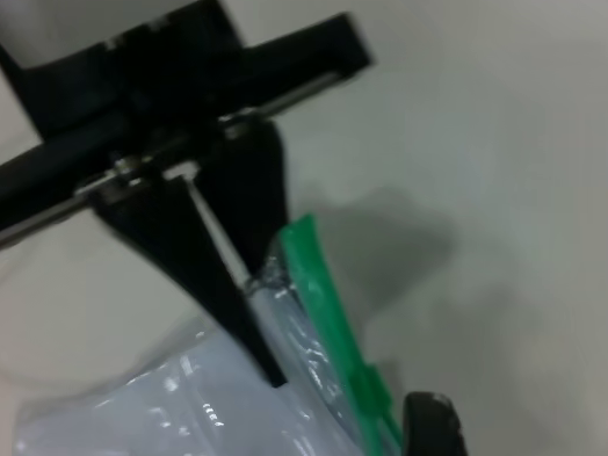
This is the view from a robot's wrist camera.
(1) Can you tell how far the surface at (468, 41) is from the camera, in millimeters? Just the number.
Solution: 367
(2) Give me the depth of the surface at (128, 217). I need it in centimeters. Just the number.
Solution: 17
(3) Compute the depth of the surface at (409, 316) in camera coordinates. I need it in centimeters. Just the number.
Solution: 30
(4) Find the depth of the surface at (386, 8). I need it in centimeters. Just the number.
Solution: 39
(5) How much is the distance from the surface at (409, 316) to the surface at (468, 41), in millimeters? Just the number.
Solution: 155
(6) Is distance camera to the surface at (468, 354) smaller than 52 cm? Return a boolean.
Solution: true
